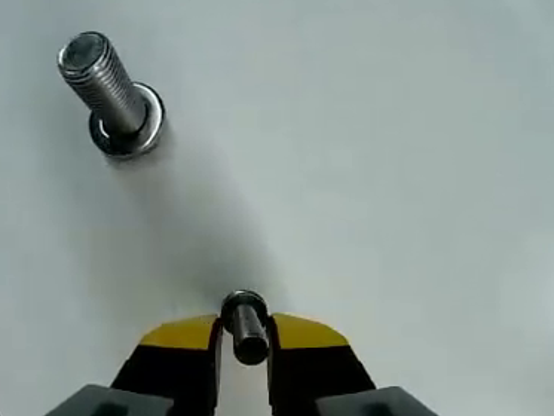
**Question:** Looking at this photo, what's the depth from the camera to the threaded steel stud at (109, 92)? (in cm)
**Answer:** 8.4 centimetres.

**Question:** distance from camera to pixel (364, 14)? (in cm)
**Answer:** 17.8 centimetres.

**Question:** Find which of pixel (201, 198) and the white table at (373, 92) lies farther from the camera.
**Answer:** The white table at (373, 92).

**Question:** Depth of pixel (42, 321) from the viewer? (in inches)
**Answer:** 4.7 inches.

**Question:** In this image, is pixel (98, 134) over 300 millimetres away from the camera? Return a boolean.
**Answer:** False

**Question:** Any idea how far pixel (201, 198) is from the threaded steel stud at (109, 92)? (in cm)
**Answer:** 6.9 centimetres.

